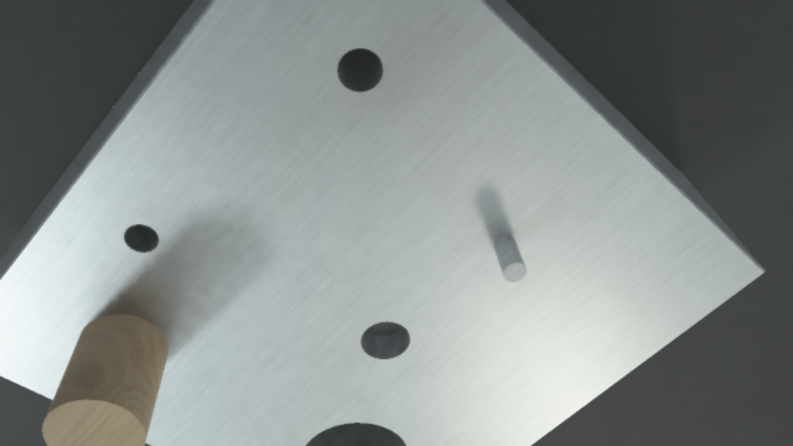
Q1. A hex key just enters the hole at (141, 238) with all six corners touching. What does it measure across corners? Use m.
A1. 0.008

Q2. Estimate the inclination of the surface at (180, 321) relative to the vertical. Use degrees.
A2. 90

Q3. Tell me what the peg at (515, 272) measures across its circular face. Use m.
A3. 0.005

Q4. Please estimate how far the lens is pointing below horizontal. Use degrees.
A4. 57

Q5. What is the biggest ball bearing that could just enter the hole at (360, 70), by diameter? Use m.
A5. 0.009

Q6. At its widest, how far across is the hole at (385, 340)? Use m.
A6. 0.012

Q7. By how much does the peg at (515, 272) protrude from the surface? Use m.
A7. 0.011

